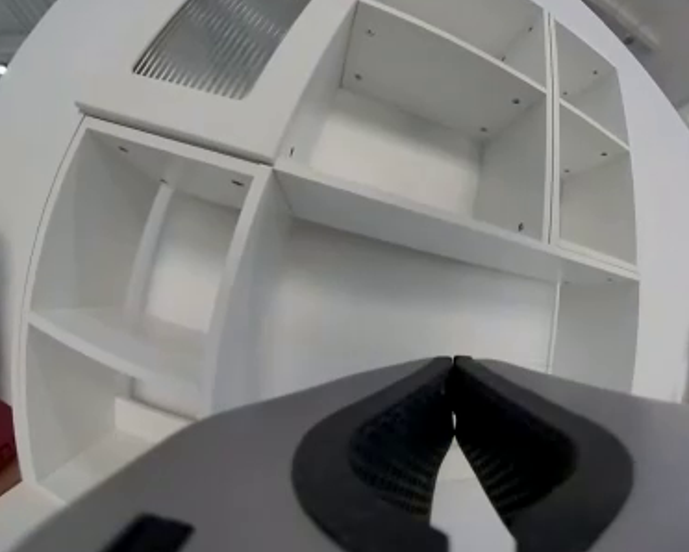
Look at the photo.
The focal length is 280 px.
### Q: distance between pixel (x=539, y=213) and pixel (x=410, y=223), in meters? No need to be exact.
0.21

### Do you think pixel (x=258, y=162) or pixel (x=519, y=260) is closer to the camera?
pixel (x=258, y=162)

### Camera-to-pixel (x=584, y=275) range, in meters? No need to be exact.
0.43

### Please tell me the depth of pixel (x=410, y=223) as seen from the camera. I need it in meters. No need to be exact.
0.39

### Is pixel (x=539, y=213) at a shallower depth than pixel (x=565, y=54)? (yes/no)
Yes.

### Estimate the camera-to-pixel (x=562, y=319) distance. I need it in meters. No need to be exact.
0.58

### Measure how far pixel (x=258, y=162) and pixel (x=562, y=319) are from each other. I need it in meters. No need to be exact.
0.75

